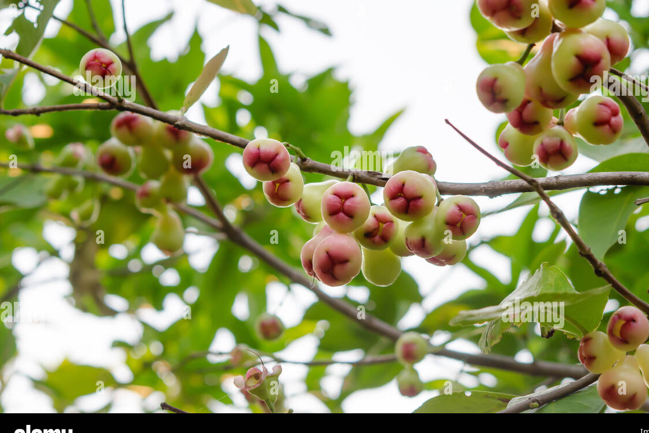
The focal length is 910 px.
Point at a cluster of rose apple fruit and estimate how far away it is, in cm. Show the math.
Position in the image: (366, 222)
Opposite edges: (244, 168), (466, 238)
Size in the image = √((466 - 244)² + (238 - 168)²) = 233 px
Physical size ≈ 16.2 cm
Distance from the camera = focal length × physical size / size in the image = 910 × 16.2 / 233 = 63.3 cm
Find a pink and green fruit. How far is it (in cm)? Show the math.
Position in the image: (546, 79)
Opposite edges: (543, 40), (553, 108)
Size in the image = √((553 - 543)² + (108 - 40)²) = 69 px
Physical size ≈ 4.5 cm
Distance from the camera = focal length × physical size / size in the image = 910 × 4.5 / 69 = 59.3 cm
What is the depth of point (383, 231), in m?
0.65
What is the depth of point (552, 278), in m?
0.59
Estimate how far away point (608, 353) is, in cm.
60.2
